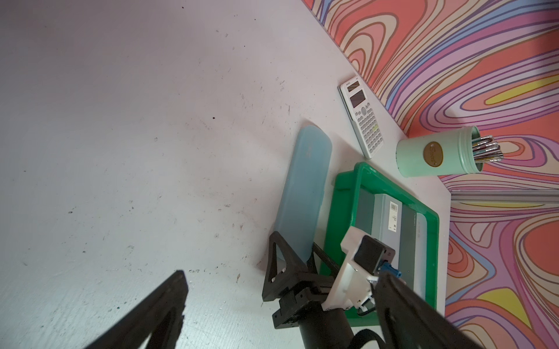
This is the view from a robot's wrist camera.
- What's the distance to the point at (130, 208) from the camera position? (Unit: millimeters)
- 208mm.
- Looking at this photo, what's the depth of the point at (431, 195)? (Unit: millimeters)
- 673mm.
- How far is the point at (312, 91) beyond the point at (72, 233) as seen from the camera? (Unit: millimeters)
- 198mm.
- For the point at (346, 112) and the point at (104, 240), how much farther from the camera is the first? (Unit: millimeters)
- 240mm.
